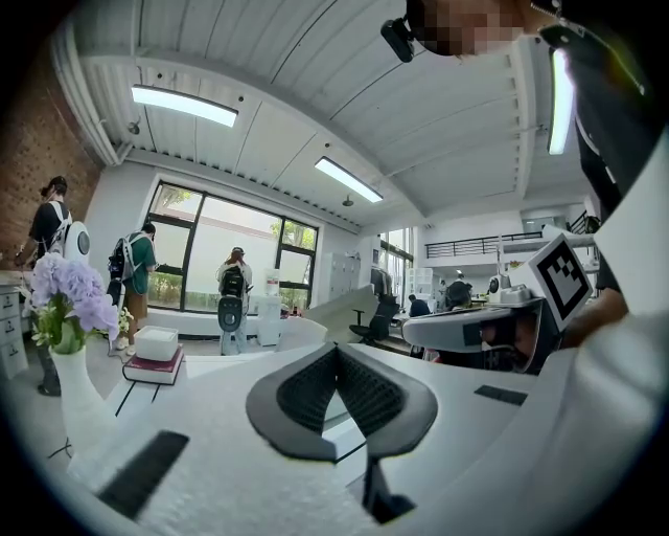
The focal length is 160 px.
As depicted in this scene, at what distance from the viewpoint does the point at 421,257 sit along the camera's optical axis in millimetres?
6621

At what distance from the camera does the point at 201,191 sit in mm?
2316

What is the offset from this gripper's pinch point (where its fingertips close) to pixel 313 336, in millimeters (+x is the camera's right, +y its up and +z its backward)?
(-153, -438, -894)

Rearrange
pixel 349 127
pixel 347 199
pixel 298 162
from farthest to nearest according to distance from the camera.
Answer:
pixel 347 199 → pixel 298 162 → pixel 349 127

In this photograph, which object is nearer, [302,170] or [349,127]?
[349,127]

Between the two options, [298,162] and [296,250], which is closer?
[298,162]

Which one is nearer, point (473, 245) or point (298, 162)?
point (298, 162)

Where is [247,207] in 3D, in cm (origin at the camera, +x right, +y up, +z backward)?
(-182.5, 117.8, -294.7)

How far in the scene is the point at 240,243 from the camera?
286.9 cm

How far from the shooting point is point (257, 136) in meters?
1.621

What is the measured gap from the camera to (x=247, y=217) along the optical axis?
9.747 feet

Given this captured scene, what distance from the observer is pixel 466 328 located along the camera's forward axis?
0.363 ft

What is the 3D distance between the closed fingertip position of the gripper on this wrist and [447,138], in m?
2.358

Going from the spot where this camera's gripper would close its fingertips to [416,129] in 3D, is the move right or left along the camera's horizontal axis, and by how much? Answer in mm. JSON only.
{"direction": "right", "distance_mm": 918}

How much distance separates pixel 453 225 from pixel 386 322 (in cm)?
642.2

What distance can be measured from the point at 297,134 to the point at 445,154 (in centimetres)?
196.3

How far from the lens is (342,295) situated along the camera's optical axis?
318.8 cm

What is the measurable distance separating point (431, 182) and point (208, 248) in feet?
13.477

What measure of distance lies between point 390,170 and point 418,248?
5.404 metres

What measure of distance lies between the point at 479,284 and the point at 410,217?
596.6 cm

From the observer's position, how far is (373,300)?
135.03 inches

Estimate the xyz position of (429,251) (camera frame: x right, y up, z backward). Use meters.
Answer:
(4.582, 0.596, -6.953)

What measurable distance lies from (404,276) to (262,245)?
5.407 meters

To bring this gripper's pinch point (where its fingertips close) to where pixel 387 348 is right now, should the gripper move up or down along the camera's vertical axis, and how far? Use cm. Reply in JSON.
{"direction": "down", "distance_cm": 155.8}

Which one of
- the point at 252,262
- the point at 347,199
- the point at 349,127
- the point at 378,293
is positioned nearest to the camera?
the point at 349,127

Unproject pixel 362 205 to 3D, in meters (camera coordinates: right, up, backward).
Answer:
(0.610, 1.289, -3.326)

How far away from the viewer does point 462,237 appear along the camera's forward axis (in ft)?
18.903
